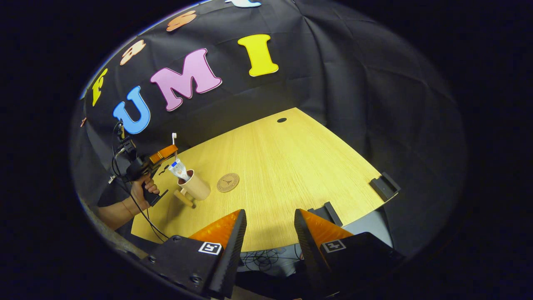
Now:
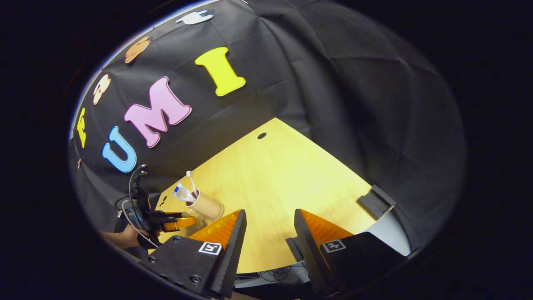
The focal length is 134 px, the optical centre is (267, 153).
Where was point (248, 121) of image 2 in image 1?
[271, 105]
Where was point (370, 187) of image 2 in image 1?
[380, 174]
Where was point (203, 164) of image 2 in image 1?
[218, 137]
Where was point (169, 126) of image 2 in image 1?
[195, 93]
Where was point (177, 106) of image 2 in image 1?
[209, 77]
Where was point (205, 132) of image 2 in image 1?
[228, 107]
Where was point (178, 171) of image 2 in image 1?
[189, 139]
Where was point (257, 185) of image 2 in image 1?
[276, 159]
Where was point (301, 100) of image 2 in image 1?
[324, 97]
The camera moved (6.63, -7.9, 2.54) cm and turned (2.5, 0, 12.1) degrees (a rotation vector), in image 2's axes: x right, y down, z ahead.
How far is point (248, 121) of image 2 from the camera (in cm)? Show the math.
In image 1: (271, 105)
Lens distortion: too large to triangulate
Estimated depth ≈ 72.3 cm
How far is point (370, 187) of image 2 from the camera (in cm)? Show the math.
In image 1: (380, 174)
Lens distortion: too large to triangulate
Estimated depth ≈ 22.7 cm
